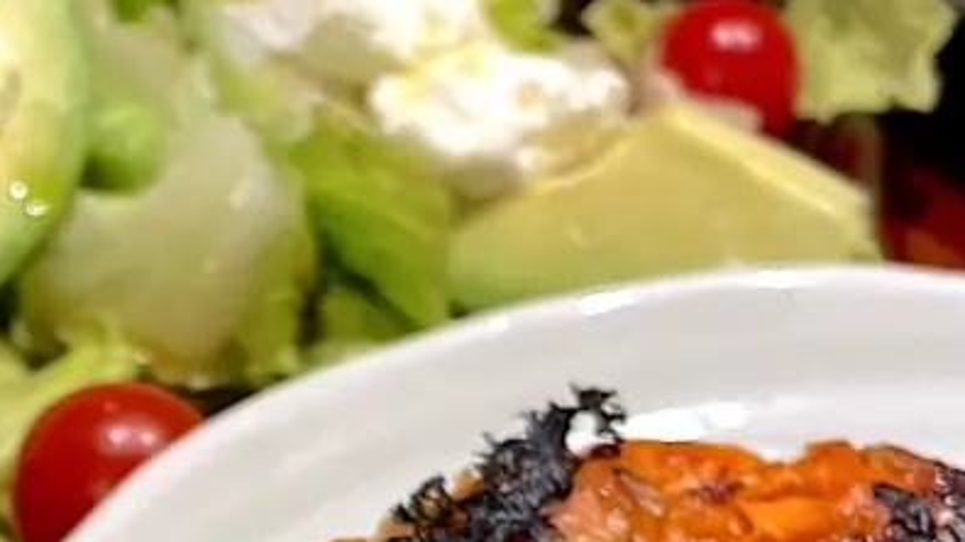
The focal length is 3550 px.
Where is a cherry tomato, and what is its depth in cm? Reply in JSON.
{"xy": [89, 455], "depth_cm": 42.8}
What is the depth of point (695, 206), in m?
0.469
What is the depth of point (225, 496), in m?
0.392
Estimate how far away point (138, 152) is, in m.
0.477
